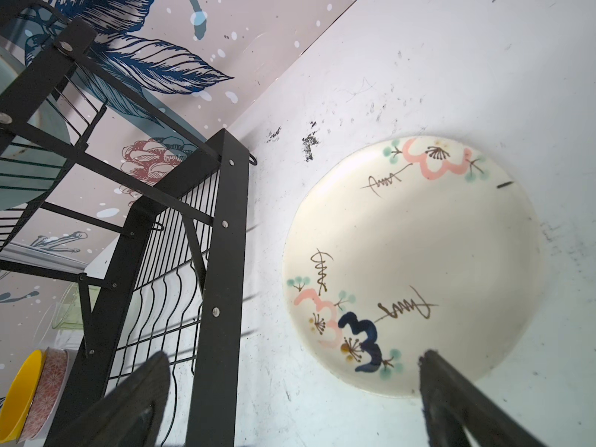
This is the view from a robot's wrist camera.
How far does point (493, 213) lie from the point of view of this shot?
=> around 0.17 m
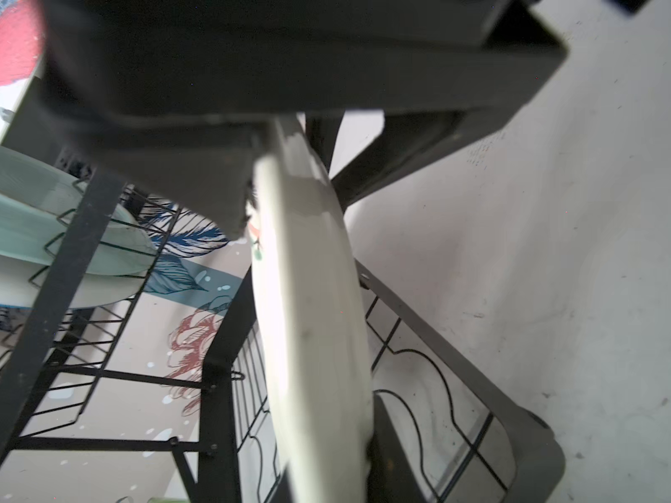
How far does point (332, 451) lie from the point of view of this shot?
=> around 0.06 m
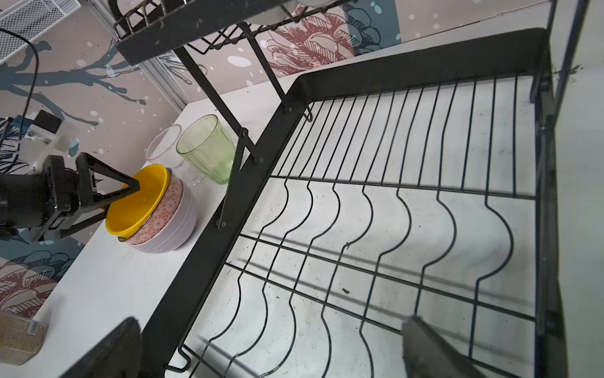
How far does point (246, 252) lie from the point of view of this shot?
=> around 0.34 m
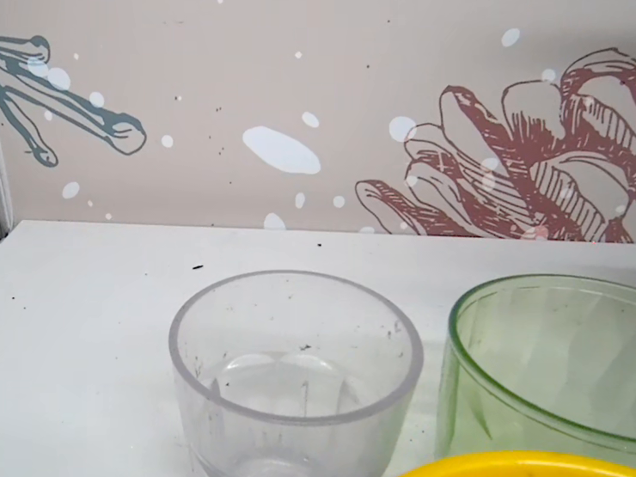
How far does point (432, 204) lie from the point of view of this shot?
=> around 0.52 m
